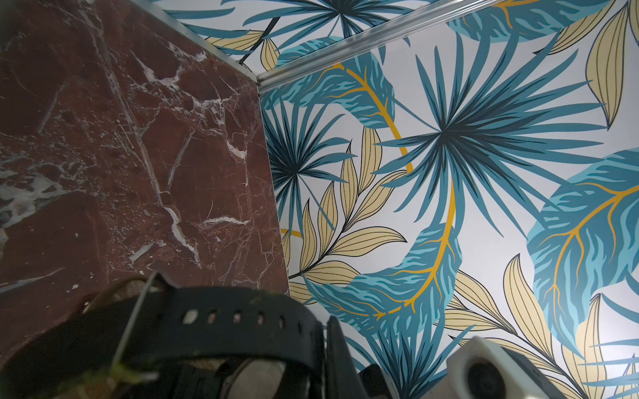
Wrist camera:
**Tell me the distance between the camera and the point at (x=266, y=188). Tell me briefly.**
The scene depth at the point at (x=266, y=188) is 607 mm.

**At what distance from the camera does the point at (x=357, y=92) appear? Use a full sentence.**
Relative to the camera, the point at (x=357, y=92) sits at a depth of 609 mm.

**is the point at (x=303, y=382) closer than 100 mm to the camera
Return a boolean.**
true

**Depth reading at the point at (x=365, y=79)? Use a full sentence.**
Relative to the camera, the point at (x=365, y=79) sits at a depth of 600 mm.

**please estimate depth for the point at (x=502, y=64)
Use a full sentence.**
Looking through the camera, the point at (x=502, y=64) is about 495 mm away.

